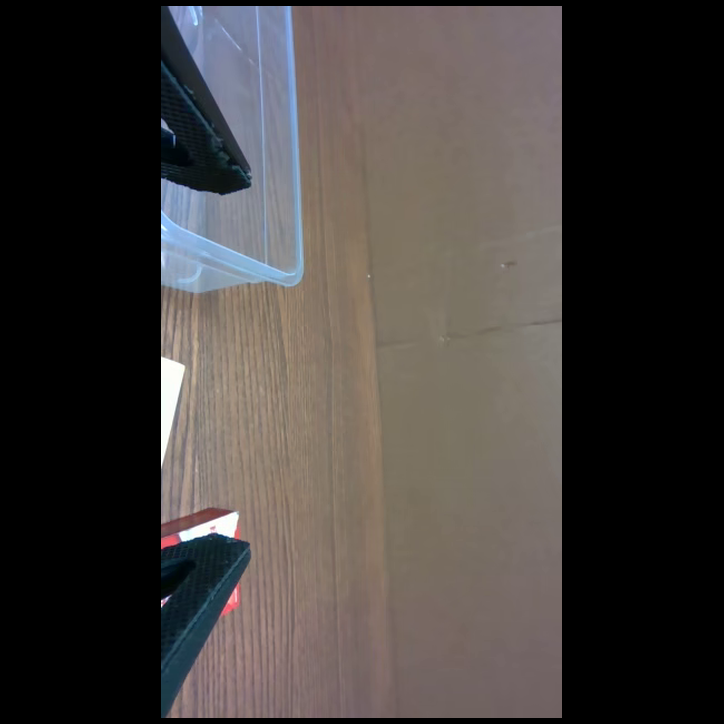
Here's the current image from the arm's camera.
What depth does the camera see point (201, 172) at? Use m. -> Maybe 0.09 metres.
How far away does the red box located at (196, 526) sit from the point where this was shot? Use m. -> 0.26 metres or so.
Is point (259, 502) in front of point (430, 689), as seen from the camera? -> yes
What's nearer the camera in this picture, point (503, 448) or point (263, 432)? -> It looks like point (263, 432) is nearer.
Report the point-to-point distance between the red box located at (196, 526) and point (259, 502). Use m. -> They're about 0.10 metres apart.
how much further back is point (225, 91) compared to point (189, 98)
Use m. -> Point (225, 91) is farther by 0.28 metres.
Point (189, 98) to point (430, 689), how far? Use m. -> I get 0.74 metres.
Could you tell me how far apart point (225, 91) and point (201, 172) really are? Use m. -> It's about 0.34 metres.
